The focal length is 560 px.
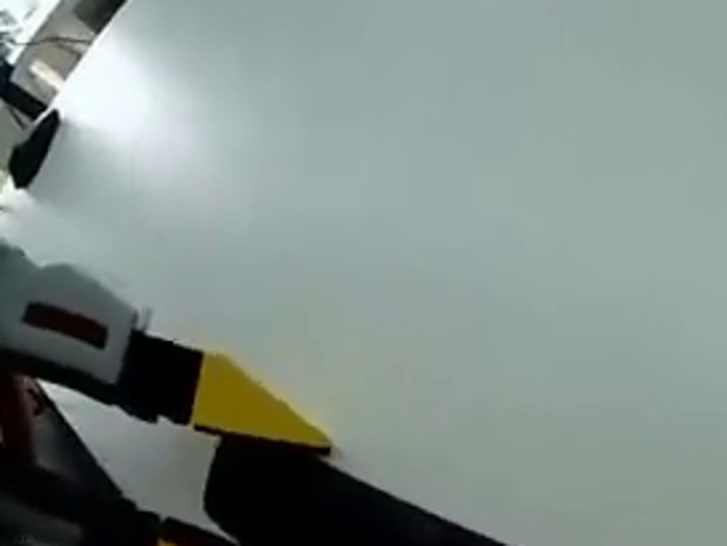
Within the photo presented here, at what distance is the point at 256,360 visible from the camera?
21.4cm

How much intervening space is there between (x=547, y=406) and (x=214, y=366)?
0.098 metres

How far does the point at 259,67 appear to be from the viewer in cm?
32.3

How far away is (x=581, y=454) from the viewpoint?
13.2 cm

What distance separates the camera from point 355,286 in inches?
7.87

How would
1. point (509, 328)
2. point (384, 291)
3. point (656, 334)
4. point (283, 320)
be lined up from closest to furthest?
point (656, 334) < point (509, 328) < point (384, 291) < point (283, 320)

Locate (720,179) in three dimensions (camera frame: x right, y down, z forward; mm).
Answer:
(102, -32, 142)

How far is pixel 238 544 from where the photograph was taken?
17.2 centimetres

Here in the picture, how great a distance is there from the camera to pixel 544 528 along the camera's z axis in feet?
0.421

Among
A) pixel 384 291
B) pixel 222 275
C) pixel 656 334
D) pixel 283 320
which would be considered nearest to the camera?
pixel 656 334

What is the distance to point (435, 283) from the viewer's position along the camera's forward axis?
0.181 metres

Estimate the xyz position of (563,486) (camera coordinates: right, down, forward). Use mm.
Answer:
(50, 55, 131)

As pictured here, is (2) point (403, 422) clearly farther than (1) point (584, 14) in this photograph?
No

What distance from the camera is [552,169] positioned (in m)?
0.176

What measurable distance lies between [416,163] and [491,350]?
84 millimetres

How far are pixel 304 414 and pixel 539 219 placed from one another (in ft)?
0.331

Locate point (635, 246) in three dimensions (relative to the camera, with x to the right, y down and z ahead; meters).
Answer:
(0.077, -0.009, 0.148)

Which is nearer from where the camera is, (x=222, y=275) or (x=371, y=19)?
(x=222, y=275)

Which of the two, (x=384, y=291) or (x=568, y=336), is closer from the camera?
(x=568, y=336)

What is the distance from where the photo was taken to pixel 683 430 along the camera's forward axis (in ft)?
0.390

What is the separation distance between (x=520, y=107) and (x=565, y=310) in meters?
0.085

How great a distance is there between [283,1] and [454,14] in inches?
6.50

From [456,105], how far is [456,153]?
2.5 cm
